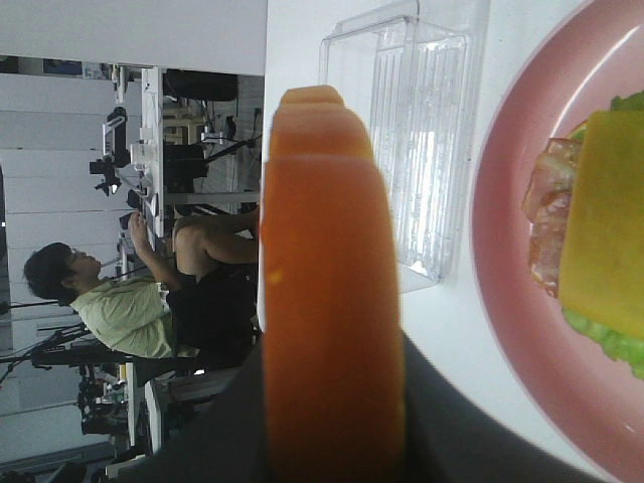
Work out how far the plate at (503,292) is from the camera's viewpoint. I'd estimate 10.6 in.
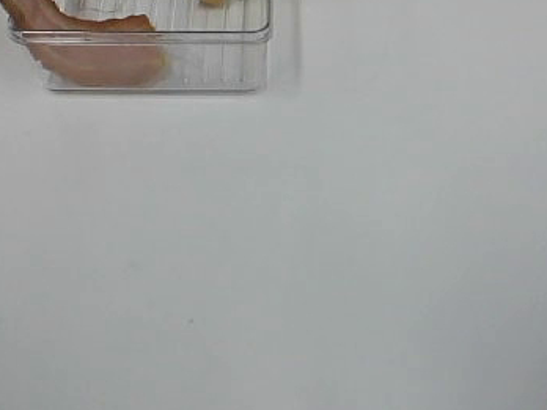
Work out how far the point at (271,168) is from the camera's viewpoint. I'd estimate 15.8 in.
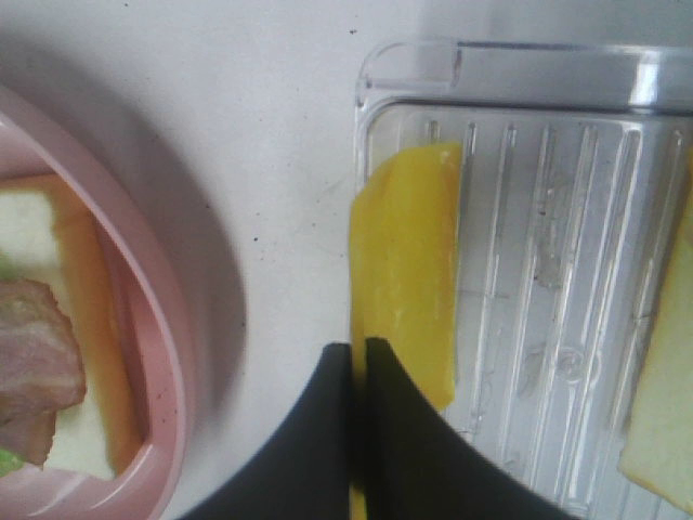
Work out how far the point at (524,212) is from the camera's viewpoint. I'd estimate 6.8 in.
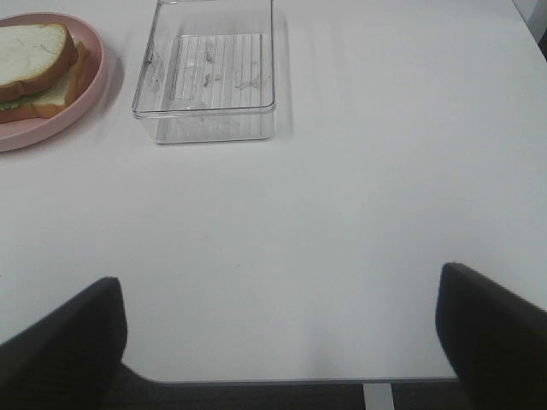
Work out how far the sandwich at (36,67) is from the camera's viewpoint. I'd estimate 16.8 in.
